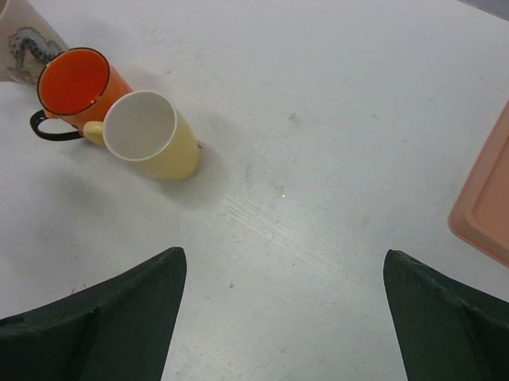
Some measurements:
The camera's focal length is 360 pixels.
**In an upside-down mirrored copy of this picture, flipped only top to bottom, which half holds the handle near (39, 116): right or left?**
Left

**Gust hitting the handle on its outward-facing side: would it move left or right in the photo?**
Right

